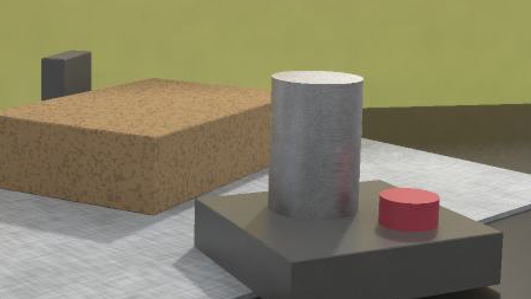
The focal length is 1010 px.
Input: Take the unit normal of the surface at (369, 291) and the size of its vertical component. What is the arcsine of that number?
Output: about 0°
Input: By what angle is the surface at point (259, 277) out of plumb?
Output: about 0°
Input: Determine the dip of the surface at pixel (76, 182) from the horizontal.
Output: about 90°
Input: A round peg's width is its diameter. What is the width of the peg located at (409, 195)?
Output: about 27 millimetres
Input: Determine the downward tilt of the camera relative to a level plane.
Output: about 12°
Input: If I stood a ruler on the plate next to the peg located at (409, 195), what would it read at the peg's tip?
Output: about 13 millimetres
